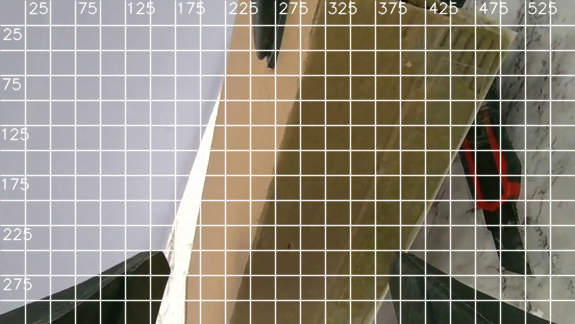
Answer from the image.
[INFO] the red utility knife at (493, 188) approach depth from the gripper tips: 95 millimetres
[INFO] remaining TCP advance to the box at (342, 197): 9 millimetres
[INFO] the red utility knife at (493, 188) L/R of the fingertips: right
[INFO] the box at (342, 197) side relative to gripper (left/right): right
